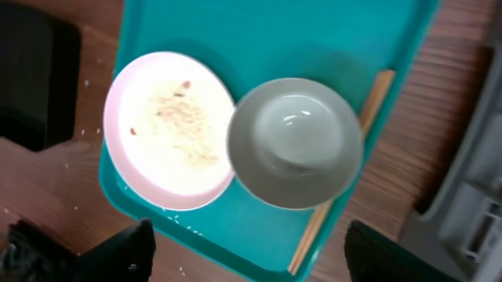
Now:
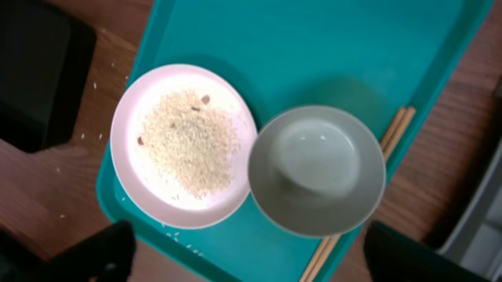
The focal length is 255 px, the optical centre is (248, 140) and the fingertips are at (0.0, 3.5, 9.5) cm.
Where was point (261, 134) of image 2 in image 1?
[235, 113]
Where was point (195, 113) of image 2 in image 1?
[178, 99]
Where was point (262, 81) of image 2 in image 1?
[239, 61]
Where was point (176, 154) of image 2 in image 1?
[166, 141]
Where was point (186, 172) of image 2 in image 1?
[176, 157]
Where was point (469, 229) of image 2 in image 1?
[452, 190]
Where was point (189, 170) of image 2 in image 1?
[179, 155]
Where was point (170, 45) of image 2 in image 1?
[149, 34]
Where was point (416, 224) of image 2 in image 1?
[407, 190]
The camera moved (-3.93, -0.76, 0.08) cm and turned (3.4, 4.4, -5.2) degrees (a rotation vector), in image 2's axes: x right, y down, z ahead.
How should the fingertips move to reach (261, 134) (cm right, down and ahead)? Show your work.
In image 1: (235, 113)
Lens distortion: small
With the camera's turn undone = (235, 113) rotated by (-3.4, -4.4, 5.2) degrees = (217, 126)
Disparity in x = 217 - 261 = -44 px
Pixels from centre = 217 - 248 = -31 px
Depth = (focal length · move right - pixels from centre · move ahead) / disparity = (255 · (-3.93) - (-31) · 0.08) / (-44) = (-1002.15 - (-2.48)) / (-44) = -999.67 / (-44) = 22.7 cm
Right of the camera = (x - centre x) · depth / focal length = (261 - 248) · 22.7 / 255 = 1.2 cm
Down from the camera = (y - centre y) · depth / focal length = (134 - 140) · 22.7 / 255 = -0.5 cm
From the fingertips = (right, down, depth) - fingertips = (1.2, -0.5, 22.7) - (0.0, 3.5, 9.5) = (1.2, -4.0, 13.2) cm
Between the fingers? no
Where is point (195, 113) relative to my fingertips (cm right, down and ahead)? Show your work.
In image 1: (178, 99)
Lens distortion: small
With the camera's turn undone = (178, 99) rotated by (-3.4, -4.4, 5.2) degrees = (161, 106)
Disparity in x = 161 - 195 = -34 px
Pixels from centre = 161 - 248 = -87 px
Depth = (focal length · move right - pixels from centre · move ahead) / disparity = (255 · (-3.93) - (-87) · 0.08) / (-34) = (-1002.15 - (-6.96)) / (-34) = -995.19 / (-34) = 29.3 cm
Right of the camera = (x - centre x) · depth / focal length = (195 - 248) · 29.3 / 255 = -6.1 cm
Down from the camera = (y - centre y) · depth / focal length = (113 - 140) · 29.3 / 255 = -3.1 cm
From the fingertips = (right, down, depth) - fingertips = (-6.1, -3.1, 29.3) - (0.0, 3.5, 9.5) = (-6.1, -6.6, 19.8) cm
Between the fingers? no
